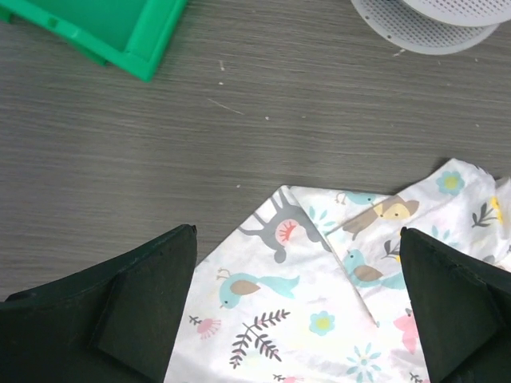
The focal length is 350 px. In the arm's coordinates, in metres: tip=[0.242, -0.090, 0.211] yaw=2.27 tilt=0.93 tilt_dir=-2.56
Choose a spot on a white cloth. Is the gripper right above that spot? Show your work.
White cloth: at (297, 313)
Spot straight below the gripper: (271, 221)
Gap right in the image ≈ 0.026 m
Gap up in the image ≈ -0.093 m
Image right, in the arm's axes = (cos(yaw), sin(yaw)) = (cos(2.27), sin(2.27)) = (-0.644, 0.765)
Image up, in the arm's axes = (-sin(yaw), cos(yaw)) = (-0.765, -0.644)
Move = gap right × image right + gap up × image up = 0.026 × (-0.644, 0.765) + (-0.093) × (-0.765, -0.644) = (0.054, 0.080) m
Goal = tip + move = (0.242, -0.090) + (0.054, 0.080) = (0.296, -0.010) m
Distance to move = √(0.054² + 0.080²) = 0.097 m
Lined up (within 0.02 m)? 0.097 ≥ 0.02, so no
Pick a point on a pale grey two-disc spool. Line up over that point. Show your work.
Pale grey two-disc spool: at (421, 35)
Spot straight below the gripper: (271, 221)
Gap right in the image ≈ 0.158 m
Gap up in the image ≈ 0.195 m
Image right, in the arm's axes = (cos(yaw), sin(yaw)) = (cos(2.27), sin(2.27)) = (-0.644, 0.765)
Image up, in the arm's axes = (-sin(yaw), cos(yaw)) = (-0.765, -0.644)
Move = gap right × image right + gap up × image up = 0.158 × (-0.644, 0.765) + 0.195 × (-0.765, -0.644) = (-0.251, -0.005) m
Goal = tip + move = (0.242, -0.090) + (-0.251, -0.005) = (-0.009, -0.095) m
Distance to move = √((-0.251)² + (-0.005)²) = 0.251 m
Lined up already (within 0.02 m)? 0.251 ≥ 0.02, so no
